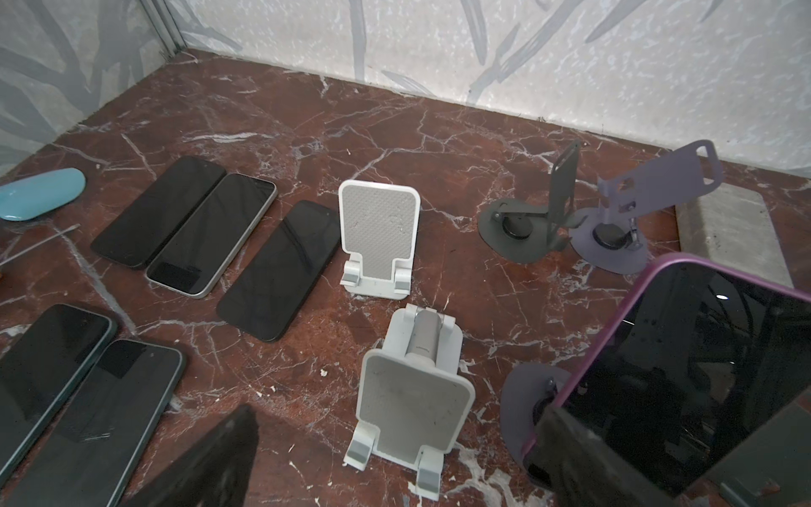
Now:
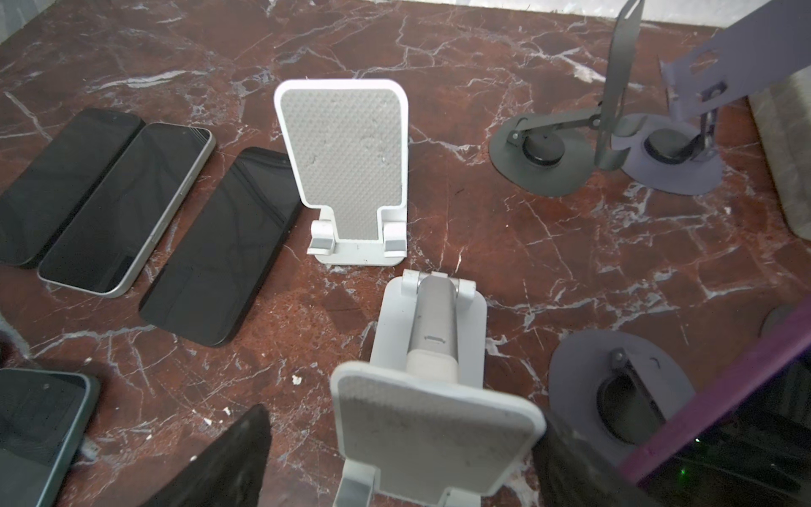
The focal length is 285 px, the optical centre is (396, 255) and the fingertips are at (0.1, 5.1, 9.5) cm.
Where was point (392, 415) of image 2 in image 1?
[393, 384]
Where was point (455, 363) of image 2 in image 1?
[433, 363]
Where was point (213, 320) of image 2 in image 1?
[268, 322]
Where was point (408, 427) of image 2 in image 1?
[402, 393]
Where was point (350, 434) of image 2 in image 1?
[366, 397]
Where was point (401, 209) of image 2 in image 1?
[409, 261]
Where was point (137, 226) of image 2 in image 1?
[217, 249]
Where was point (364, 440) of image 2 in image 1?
[374, 403]
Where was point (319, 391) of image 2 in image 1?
[338, 382]
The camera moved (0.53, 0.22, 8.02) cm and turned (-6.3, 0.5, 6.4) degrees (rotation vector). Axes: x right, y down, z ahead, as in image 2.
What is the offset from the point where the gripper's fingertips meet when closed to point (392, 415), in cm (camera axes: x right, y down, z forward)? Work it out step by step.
Same point in image 1: (393, 384)
Lens distortion: small, but non-square pixels can throw off triangulation
Estimated depth: about 9.3 cm
Right of the camera: about -0.1 cm
Down from the camera: about 4.9 cm
Offset = (right, down, depth) - fingertips = (-0.1, 4.9, 9.3) - (0.1, 5.1, 9.5) = (-0.2, -0.2, -0.2) cm
Between the fingers? yes
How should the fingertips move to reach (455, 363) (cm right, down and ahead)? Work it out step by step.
Same point in image 1: (433, 363)
Lens distortion: small, but non-square pixels can throw off triangulation
Estimated depth: about 11.4 cm
Right of the camera: about 2.4 cm
Down from the camera: about 4.0 cm
Offset = (right, down, depth) - fingertips = (2.4, 4.0, 11.4) - (0.1, 5.1, 9.5) = (2.3, -1.1, 1.9) cm
Between the fingers? no
